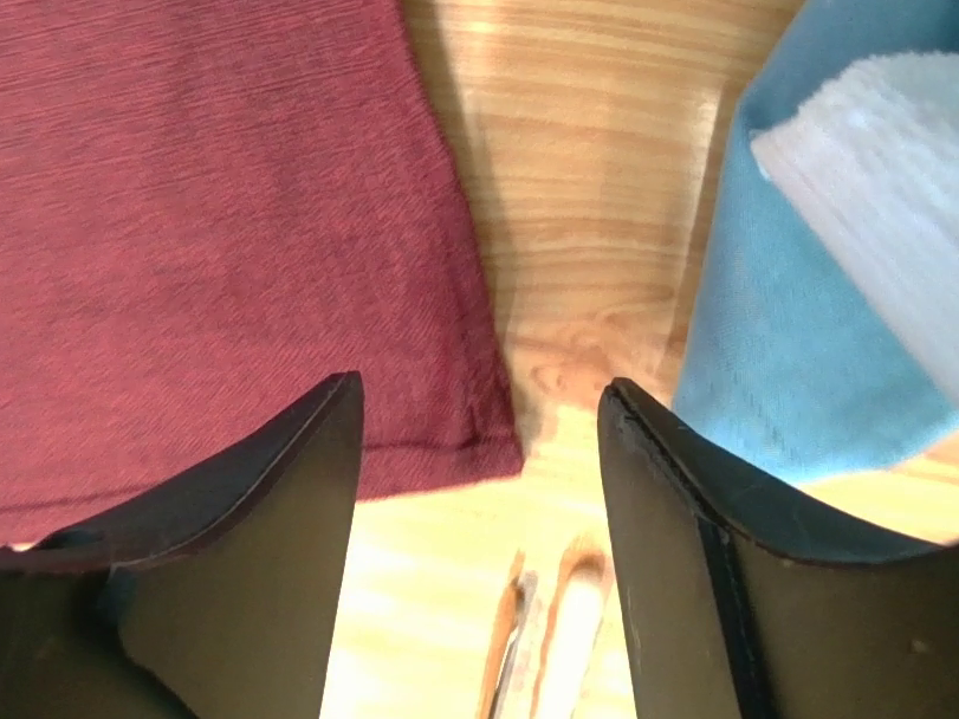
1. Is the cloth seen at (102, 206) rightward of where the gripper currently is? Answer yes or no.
no
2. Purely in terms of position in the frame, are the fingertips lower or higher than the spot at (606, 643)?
higher
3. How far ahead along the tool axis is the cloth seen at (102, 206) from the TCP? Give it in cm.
4.2 centimetres
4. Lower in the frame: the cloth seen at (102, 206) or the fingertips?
the fingertips
